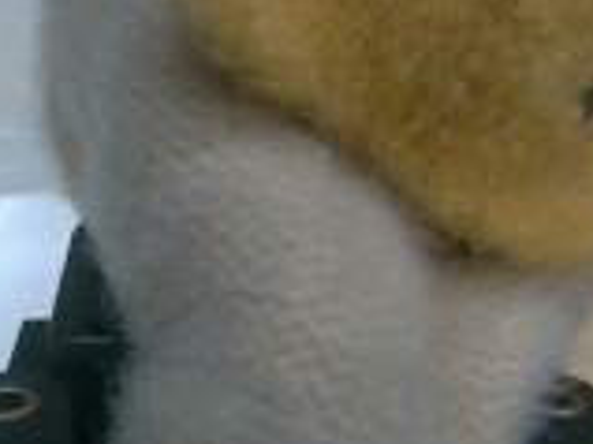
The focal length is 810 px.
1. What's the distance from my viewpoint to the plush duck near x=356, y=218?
Maybe 6.6 centimeters.
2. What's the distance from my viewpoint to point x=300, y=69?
Maybe 6.5 centimeters.
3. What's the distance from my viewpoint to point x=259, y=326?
Maybe 6.4 centimeters.
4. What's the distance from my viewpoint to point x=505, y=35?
Maybe 6.6 centimeters.
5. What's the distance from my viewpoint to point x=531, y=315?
Maybe 7.2 centimeters.
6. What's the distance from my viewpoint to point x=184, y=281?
Maybe 6.7 centimeters.
